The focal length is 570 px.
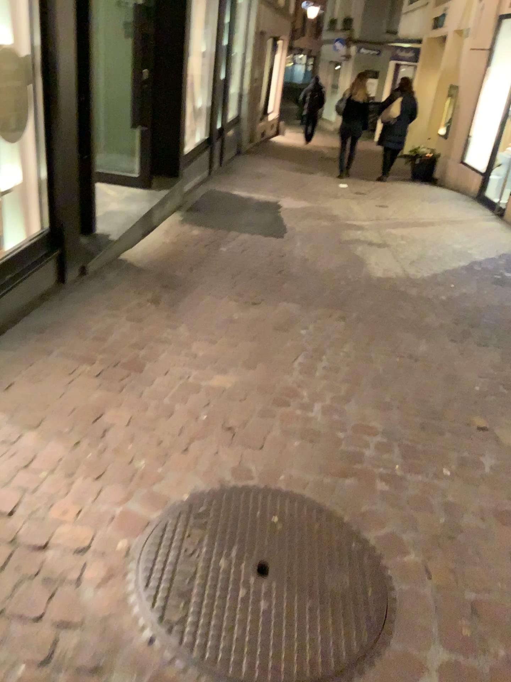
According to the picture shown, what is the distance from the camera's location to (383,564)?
166 cm

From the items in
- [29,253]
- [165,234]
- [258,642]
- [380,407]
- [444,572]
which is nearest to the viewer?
[258,642]

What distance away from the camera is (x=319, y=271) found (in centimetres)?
447

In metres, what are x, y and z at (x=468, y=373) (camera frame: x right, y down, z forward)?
(1.15, 0.21, 3.05)

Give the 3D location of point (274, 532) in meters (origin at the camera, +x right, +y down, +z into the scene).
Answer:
(0.06, 0.61, 1.73)

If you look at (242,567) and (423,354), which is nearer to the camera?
(242,567)

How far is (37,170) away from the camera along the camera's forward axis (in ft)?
9.72

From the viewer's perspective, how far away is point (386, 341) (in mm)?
3342

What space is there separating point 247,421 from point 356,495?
553mm

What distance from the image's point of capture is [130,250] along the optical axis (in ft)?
13.8

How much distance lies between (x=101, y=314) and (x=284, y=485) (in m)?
1.59

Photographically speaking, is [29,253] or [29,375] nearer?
[29,375]

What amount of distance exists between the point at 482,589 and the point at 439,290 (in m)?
3.13

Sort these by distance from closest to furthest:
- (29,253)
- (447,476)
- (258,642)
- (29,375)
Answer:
1. (258,642)
2. (447,476)
3. (29,375)
4. (29,253)

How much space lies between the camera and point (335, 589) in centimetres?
155

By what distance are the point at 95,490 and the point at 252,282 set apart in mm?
2396

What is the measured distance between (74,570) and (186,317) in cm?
187

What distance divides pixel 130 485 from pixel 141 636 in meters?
0.56

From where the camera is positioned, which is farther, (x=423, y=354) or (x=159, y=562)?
(x=423, y=354)

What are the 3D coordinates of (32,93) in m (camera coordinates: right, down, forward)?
(-1.10, -1.19, 2.82)

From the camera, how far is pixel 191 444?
210 centimetres

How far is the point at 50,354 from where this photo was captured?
257 cm

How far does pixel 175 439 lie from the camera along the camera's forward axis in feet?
6.93
